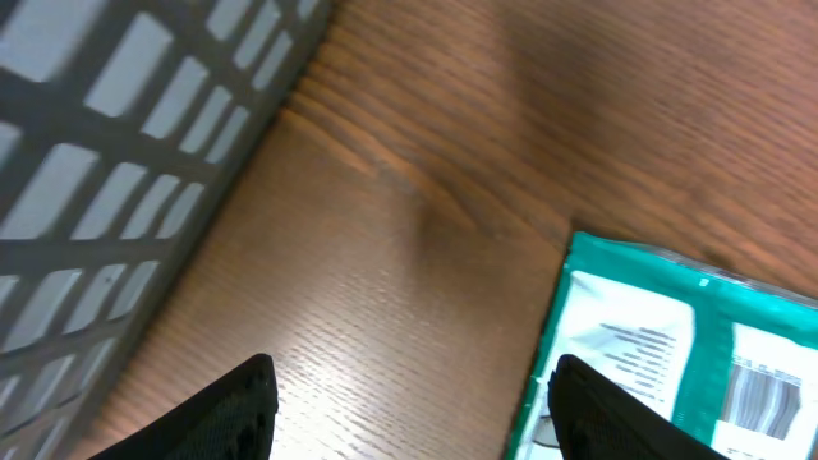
**Question:** Tell me the up/down offset of the grey basket @ column 146, row 82 relative to the end effector's line of sight in the wrist image. Measure in centimetres. No need to be exact.
**Answer:** Roughly 6 cm up.

**Question:** The green pack @ column 697, row 336 closer than 10 cm to the fingertips? Reply YES or NO.
**Answer:** NO

**Question:** Looking at the gripper, is the grey basket @ column 146, row 82 off to its left or its right?
**Answer:** Left for the grey basket @ column 146, row 82.

**Question:** Determine the axial distance between the fingertips and the grey basket @ column 146, row 82. Measure in centimetres. No need to be exact.
**Answer:** 5 cm ahead.

